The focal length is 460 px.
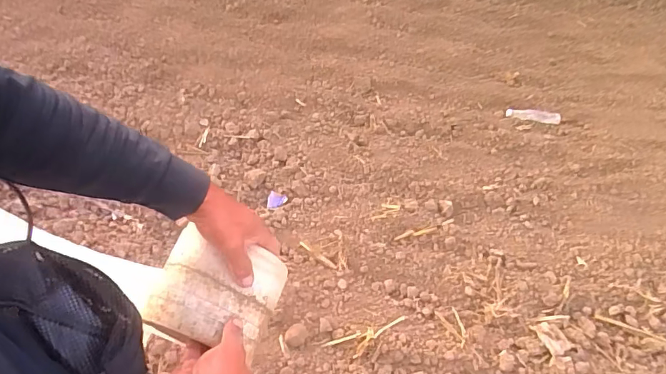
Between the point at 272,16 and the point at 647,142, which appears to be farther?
the point at 272,16

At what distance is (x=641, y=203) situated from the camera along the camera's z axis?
184.3 centimetres

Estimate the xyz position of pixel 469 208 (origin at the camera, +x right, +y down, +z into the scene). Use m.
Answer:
(0.547, 0.087, 1.841)

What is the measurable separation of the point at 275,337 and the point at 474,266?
0.747 m

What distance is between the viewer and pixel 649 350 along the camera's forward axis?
149.6 cm

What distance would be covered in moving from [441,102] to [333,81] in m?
0.542

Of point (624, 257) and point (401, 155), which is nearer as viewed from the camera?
point (624, 257)

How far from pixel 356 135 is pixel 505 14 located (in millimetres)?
1220

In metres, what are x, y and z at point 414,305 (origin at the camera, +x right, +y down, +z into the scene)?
(0.283, 0.412, 1.593)

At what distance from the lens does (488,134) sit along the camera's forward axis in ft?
6.727

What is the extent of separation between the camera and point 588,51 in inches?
94.20

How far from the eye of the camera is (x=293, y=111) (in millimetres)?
2176

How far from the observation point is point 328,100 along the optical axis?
221.3 cm

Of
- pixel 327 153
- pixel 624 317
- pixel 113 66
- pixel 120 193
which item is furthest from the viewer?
pixel 113 66

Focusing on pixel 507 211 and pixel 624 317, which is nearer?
pixel 624 317

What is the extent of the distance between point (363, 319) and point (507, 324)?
47.5cm

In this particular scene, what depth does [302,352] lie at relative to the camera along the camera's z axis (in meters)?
1.446

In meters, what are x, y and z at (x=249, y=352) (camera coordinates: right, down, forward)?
(-0.104, 0.205, 0.570)

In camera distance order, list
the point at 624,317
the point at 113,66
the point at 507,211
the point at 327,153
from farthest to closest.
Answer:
the point at 113,66 → the point at 327,153 → the point at 507,211 → the point at 624,317

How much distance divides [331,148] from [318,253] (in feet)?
1.702

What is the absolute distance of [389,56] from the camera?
237.8cm

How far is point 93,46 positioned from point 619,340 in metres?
2.792

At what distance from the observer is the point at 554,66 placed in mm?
2288
